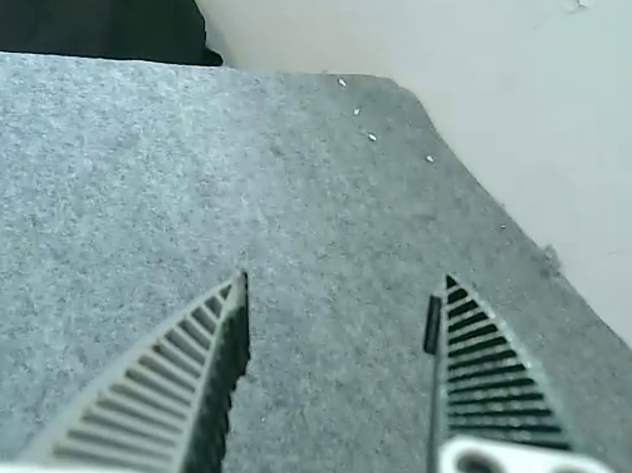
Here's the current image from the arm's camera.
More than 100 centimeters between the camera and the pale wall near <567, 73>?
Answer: Nope.
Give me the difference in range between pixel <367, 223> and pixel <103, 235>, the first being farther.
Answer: 11.8 centimeters.
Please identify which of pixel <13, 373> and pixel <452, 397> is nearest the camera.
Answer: Pixel <452, 397>.
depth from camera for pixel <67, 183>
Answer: 35.9 centimeters.
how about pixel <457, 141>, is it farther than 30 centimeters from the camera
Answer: Yep.
